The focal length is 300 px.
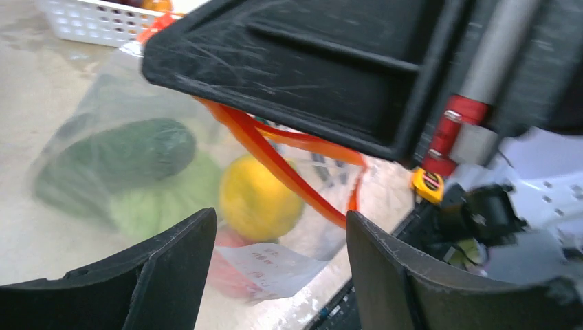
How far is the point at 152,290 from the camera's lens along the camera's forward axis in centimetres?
8.0

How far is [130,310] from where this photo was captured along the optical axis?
7.0 cm

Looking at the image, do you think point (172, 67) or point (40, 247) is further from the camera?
point (40, 247)

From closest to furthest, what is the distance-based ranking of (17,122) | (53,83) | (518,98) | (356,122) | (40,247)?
(518,98)
(356,122)
(40,247)
(17,122)
(53,83)

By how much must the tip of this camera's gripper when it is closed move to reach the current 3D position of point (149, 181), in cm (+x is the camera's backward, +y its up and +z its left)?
(-21.9, 0.6, 17.4)

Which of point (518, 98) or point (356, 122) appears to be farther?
point (356, 122)

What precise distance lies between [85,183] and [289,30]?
14.06 inches

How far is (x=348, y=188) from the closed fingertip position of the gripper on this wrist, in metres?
0.347

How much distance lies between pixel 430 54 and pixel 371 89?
0.017 m

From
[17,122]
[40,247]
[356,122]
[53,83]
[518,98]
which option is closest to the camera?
[518,98]

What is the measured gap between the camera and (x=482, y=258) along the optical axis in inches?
20.58

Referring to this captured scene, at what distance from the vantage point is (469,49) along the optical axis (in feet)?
0.215

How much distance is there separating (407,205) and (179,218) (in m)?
0.374

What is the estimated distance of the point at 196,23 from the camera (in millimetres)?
84

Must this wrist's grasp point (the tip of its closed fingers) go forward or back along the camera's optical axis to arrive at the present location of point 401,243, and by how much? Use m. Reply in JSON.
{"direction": "back", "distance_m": 0.049}

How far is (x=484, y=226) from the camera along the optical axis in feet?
1.377

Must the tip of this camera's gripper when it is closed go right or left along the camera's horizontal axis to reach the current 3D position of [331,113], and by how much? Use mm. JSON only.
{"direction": "right", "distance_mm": 17}

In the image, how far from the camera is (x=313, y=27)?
80 mm

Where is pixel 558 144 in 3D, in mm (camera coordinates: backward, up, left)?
(-594, 44, -533)

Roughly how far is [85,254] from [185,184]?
0.129 metres

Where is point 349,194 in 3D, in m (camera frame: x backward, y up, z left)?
(-0.479, -0.045, -0.087)

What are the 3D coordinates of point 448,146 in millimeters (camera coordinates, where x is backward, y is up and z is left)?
(-71, 5, -37)

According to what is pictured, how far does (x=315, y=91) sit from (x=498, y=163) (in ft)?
2.409

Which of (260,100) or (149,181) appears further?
(149,181)

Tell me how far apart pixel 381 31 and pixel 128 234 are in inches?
14.02

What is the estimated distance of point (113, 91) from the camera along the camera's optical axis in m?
0.387

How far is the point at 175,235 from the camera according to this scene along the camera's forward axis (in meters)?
0.103
